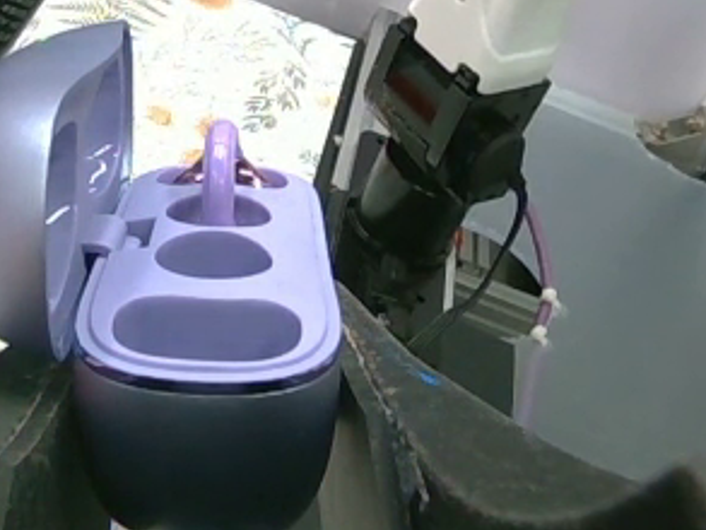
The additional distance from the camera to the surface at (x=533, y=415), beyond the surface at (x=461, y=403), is 44.3 cm.
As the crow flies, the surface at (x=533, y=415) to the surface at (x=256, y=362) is 47.1 cm.
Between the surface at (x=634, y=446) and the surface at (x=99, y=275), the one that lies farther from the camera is the surface at (x=634, y=446).
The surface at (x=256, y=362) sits 8.7 cm from the camera.
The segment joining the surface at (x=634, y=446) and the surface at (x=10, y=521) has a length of 52.2 cm.
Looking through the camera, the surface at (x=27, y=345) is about 8.7 cm away.
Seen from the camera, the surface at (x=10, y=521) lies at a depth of 7.0 cm.
